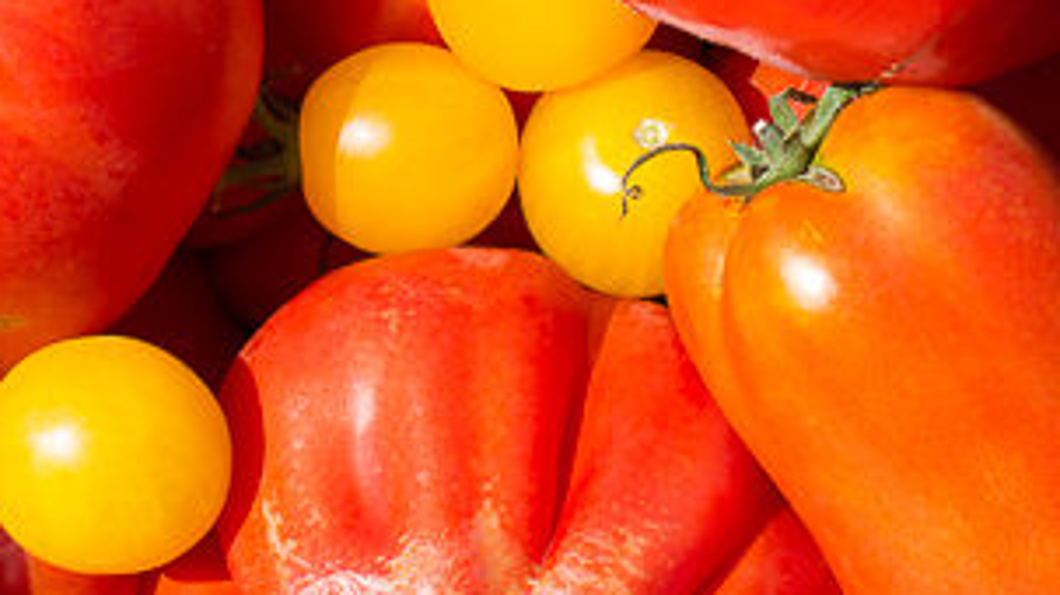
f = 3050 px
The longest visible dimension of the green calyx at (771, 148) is 32 mm.
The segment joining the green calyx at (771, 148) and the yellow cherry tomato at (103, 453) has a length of 86 mm.
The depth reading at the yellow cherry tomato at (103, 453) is 358 mm.
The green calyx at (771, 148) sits 354 mm from the camera.
